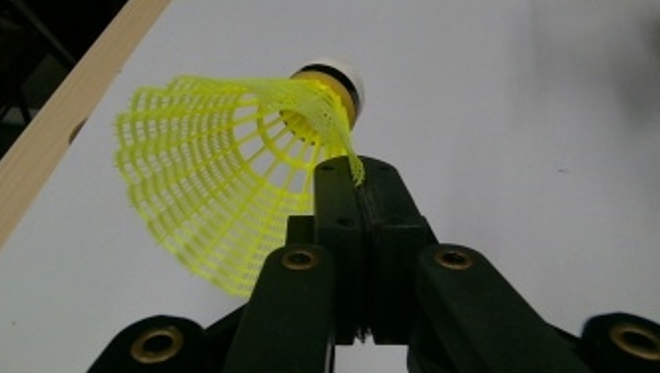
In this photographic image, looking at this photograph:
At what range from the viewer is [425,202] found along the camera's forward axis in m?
0.276

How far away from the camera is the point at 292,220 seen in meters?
0.099

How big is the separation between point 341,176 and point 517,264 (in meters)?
0.173

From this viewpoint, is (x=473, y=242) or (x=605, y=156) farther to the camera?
(x=605, y=156)

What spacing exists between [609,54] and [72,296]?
0.415m

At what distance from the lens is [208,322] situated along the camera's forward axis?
0.822 feet

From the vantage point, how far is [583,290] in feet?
0.748

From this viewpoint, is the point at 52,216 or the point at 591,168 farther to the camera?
the point at 52,216

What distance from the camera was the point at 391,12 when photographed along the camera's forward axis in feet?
1.310

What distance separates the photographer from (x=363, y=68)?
0.360 meters

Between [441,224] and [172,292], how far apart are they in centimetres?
17.1

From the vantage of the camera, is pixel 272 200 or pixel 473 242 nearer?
pixel 272 200

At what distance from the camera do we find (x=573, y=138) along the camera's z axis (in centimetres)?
28.6

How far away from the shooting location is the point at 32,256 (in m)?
0.300

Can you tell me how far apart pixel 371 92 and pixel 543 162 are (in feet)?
0.442

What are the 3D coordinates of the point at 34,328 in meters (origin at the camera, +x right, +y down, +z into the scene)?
(-0.186, 0.089, 0.266)

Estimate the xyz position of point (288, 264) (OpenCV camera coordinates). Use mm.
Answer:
(-7, 13, 73)

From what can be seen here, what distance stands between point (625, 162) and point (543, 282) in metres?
0.101

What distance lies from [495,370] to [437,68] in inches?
12.74

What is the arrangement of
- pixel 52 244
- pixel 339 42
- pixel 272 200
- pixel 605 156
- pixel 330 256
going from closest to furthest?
pixel 330 256 → pixel 272 200 → pixel 605 156 → pixel 52 244 → pixel 339 42

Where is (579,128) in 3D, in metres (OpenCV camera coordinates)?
(0.166, -0.039, 0.290)

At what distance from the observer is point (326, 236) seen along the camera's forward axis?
0.273 ft

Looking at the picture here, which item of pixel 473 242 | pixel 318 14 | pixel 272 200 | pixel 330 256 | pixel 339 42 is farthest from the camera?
pixel 318 14
